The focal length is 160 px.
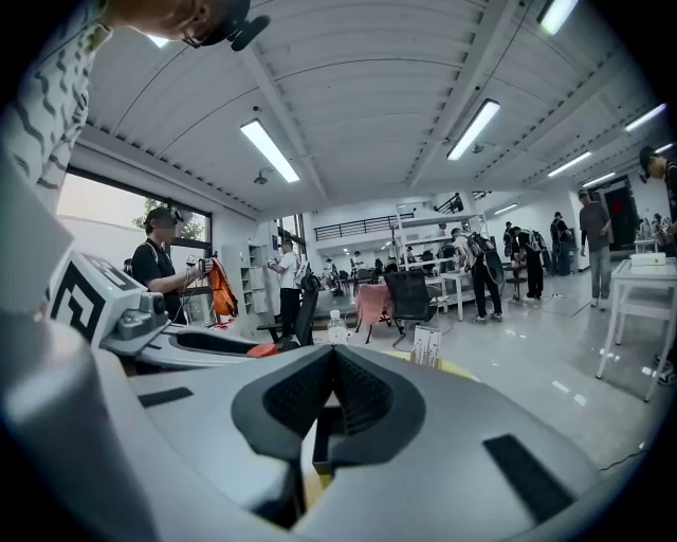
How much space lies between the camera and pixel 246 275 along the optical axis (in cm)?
272.2

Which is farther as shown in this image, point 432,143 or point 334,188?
point 334,188

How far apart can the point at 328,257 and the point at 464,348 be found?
3.476m

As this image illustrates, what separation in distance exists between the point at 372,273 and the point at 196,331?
398.5 centimetres

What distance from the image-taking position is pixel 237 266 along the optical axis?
251.7 centimetres

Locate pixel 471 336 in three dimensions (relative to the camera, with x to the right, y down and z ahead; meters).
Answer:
(1.695, 0.869, 1.604)

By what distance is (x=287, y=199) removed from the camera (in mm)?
3423

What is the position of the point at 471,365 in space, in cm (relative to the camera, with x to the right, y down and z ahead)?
(127.2, 93.6, 112.5)

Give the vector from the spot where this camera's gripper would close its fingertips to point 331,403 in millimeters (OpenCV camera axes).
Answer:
(-8, 245, 183)

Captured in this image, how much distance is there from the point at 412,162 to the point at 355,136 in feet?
4.290

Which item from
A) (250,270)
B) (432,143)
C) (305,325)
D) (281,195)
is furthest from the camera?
(281,195)

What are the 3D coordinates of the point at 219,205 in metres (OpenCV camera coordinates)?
(-2.342, -1.225, 2.608)

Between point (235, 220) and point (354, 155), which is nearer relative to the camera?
point (354, 155)

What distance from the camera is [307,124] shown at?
1.531 m

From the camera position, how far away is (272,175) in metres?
2.444

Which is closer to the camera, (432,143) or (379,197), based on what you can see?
(432,143)

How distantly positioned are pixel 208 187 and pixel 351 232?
10.823 ft

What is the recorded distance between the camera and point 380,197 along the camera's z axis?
334.1 cm

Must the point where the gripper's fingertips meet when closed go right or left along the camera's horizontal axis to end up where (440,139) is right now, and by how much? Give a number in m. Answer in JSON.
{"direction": "right", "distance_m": 1.431}

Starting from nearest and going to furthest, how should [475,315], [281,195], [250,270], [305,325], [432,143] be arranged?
[305,325], [432,143], [475,315], [250,270], [281,195]

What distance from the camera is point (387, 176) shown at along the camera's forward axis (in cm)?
295.7

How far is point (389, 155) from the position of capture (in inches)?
90.05

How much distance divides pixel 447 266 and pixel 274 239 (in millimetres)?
4117

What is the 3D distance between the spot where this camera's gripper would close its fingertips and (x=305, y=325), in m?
1.133

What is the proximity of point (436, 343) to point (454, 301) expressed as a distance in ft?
8.960

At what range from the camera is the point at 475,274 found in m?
1.920

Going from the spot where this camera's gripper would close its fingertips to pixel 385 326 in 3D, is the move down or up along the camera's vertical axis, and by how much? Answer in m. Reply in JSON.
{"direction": "down", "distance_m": 0.909}
